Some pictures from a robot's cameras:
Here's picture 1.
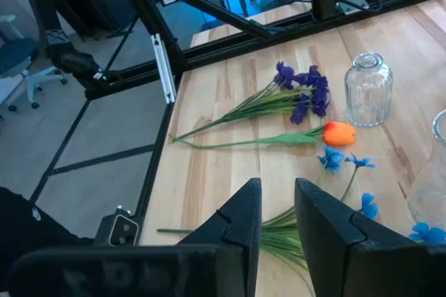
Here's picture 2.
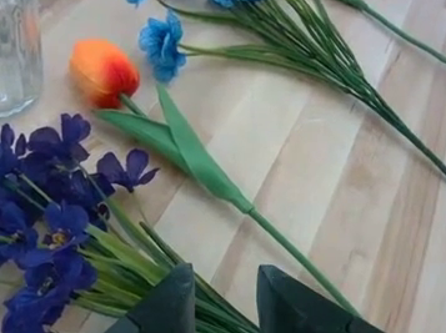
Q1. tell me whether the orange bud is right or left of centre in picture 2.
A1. Left

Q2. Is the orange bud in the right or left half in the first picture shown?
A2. Right

